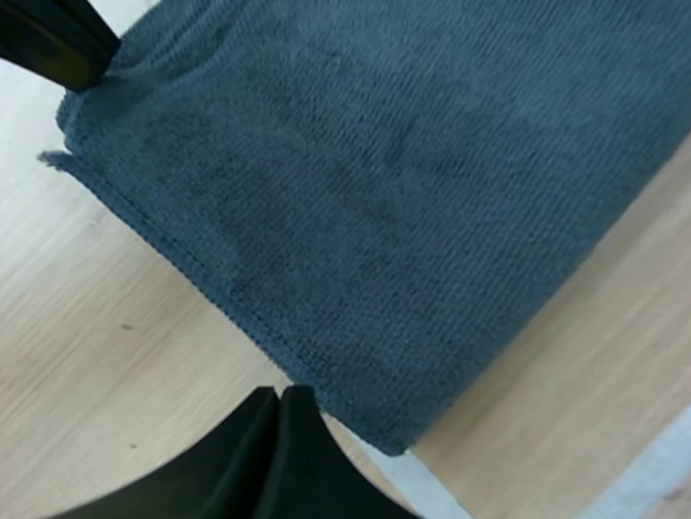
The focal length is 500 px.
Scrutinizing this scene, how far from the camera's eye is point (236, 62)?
0.600 ft

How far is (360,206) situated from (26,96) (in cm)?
18.2

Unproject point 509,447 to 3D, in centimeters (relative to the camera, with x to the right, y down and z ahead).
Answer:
(5.4, 6.3, 16.5)

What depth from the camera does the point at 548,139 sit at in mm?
154

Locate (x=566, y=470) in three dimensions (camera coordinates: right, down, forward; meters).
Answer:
(0.072, 0.069, 0.161)

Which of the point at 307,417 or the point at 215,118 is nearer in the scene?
the point at 307,417

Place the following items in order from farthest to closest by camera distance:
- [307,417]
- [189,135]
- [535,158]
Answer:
[189,135] > [535,158] > [307,417]

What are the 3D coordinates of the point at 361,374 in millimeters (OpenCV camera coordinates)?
(5, 34, 149)

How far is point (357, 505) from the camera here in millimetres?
63

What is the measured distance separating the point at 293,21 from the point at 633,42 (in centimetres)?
11.4

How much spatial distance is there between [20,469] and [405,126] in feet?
0.66

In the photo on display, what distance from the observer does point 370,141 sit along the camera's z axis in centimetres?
16.7

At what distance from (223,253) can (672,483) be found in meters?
0.16

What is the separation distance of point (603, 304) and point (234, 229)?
0.416ft

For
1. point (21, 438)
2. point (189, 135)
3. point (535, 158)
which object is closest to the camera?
point (535, 158)

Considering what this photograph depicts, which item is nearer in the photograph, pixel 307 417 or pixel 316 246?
pixel 307 417

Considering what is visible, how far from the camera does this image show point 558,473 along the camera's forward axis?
0.528ft

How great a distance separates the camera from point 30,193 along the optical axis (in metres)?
0.22

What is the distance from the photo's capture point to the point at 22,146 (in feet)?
0.75

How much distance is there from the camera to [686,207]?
17.1 centimetres

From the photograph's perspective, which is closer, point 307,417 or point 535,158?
point 307,417

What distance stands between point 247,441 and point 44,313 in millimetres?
168

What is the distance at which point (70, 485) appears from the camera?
19.1 centimetres
